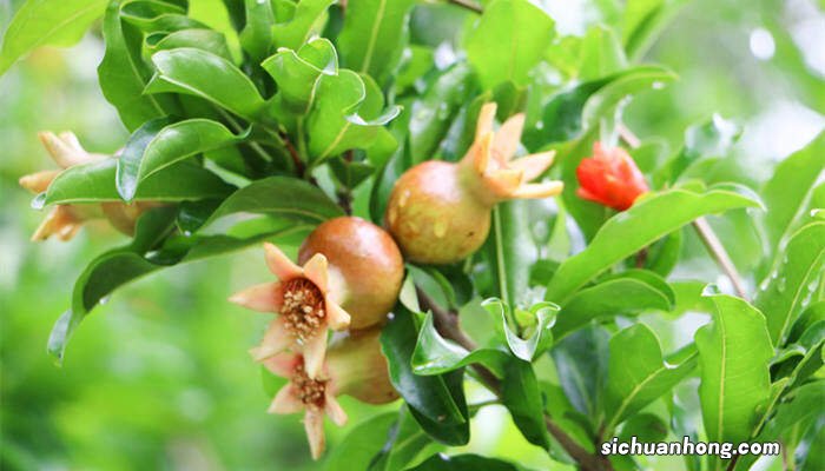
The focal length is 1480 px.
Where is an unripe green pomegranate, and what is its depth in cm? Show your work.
Pixel: (463, 193)
Edges: (400, 243), (553, 153)
Span in the image = sqrt((553 - 400)^2 + (243 - 153)^2) = 178 px
Physical span: about 5.2 cm
Distance from the camera = focal length * physical span / span in the image = 1480 * 5.2 / 178 = 43.2 cm
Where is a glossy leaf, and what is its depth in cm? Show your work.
Pixel: (638, 233)
Edges: (546, 294), (730, 191)
Span in the image = sqrt((730 - 546)^2 + (294 - 191)^2) = 211 px
Physical span: about 6.2 cm
Distance from the camera = focal length * physical span / span in the image = 1480 * 6.2 / 211 = 43.5 cm
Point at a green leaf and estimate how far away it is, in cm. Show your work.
Pixel: (149, 263)
Edges: (52, 329), (304, 225)
Span in the image = sqrt((304 - 52)^2 + (329 - 225)^2) = 273 px
Physical span: about 8.0 cm
Distance from the camera = focal length * physical span / span in the image = 1480 * 8.0 / 273 = 43.4 cm
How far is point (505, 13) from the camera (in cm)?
46.5
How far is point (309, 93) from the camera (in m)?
0.414
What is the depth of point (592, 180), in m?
0.468
